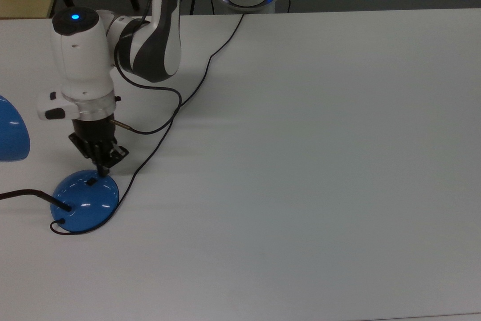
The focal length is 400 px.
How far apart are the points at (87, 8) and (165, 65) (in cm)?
14.6
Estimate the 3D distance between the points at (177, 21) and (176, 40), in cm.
3.4
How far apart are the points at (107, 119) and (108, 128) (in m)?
0.018
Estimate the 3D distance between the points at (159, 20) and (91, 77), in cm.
14.8
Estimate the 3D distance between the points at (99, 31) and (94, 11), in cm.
3.7
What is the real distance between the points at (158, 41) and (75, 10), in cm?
12.9
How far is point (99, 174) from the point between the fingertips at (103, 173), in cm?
1.2
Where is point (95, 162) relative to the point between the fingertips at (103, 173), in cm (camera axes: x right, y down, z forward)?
0.0, -2.4, -3.8
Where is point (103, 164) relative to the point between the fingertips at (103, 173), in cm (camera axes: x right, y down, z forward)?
1.7, -2.0, -3.8
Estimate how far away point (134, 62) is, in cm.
69.2
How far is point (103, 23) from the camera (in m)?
0.665
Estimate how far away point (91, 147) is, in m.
0.801
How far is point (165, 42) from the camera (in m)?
0.686
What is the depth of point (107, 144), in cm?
77.3
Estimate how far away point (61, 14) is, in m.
0.615
